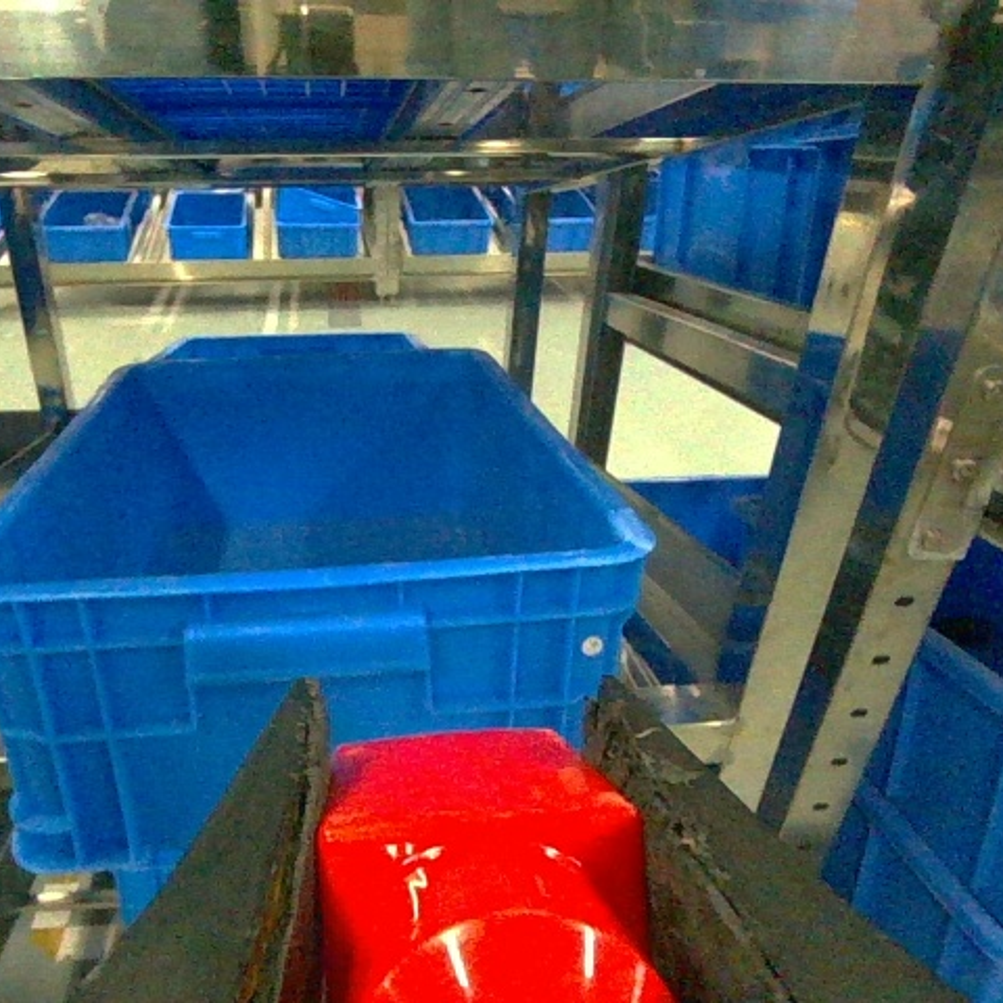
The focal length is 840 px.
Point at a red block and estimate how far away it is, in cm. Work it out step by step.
Pixel: (481, 868)
Endpoints: (318, 866), (644, 866)
Size in pixels = 644 − 318 = 326 px
Physical size ≈ 3.0 cm
Distance = focal length × physical size ÷ size in pixels = 840 × 3.0 ÷ 326 = 7.7 cm
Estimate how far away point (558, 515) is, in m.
0.507
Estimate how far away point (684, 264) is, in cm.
105.8
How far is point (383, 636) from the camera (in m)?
0.361
